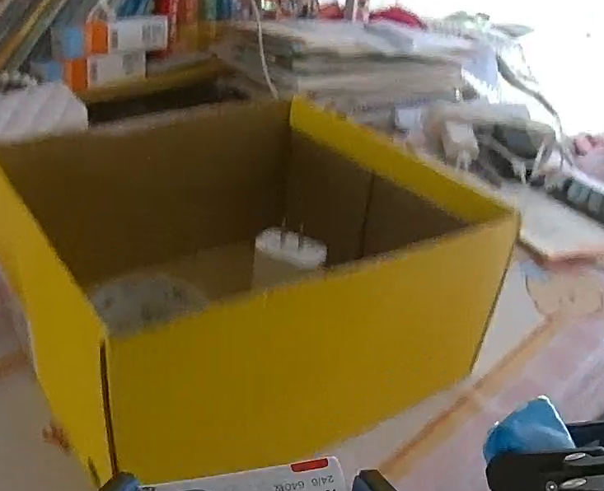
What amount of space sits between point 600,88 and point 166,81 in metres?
1.693

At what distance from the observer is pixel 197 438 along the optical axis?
241 millimetres

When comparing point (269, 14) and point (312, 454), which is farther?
point (269, 14)

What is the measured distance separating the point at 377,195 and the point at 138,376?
0.811 feet

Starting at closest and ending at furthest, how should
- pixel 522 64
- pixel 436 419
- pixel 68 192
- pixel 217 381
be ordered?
1. pixel 217 381
2. pixel 436 419
3. pixel 68 192
4. pixel 522 64

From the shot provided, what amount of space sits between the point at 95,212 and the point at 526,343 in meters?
0.318

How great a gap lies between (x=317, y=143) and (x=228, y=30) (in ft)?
1.420

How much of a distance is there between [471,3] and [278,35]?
120.4cm

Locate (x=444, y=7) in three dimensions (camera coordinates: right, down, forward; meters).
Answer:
(0.399, -0.667, 1.596)

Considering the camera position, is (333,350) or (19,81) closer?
(333,350)

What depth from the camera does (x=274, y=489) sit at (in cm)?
13.0

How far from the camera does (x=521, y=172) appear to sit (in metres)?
0.651

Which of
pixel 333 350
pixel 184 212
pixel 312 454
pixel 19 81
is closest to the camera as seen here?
pixel 333 350

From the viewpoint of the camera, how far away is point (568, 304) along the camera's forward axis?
48.5 cm

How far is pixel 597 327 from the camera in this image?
46.4cm

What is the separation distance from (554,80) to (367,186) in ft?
4.881

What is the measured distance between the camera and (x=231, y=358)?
230 mm

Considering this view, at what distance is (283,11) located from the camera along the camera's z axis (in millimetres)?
896

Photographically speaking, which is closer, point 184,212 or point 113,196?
point 113,196

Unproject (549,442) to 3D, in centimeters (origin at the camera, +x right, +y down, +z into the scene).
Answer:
(9.2, 6.9, 20.5)

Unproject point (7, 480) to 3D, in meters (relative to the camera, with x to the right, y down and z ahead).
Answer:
(-0.146, 0.114, 0.264)

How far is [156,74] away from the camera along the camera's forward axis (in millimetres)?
791

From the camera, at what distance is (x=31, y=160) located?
0.355 m
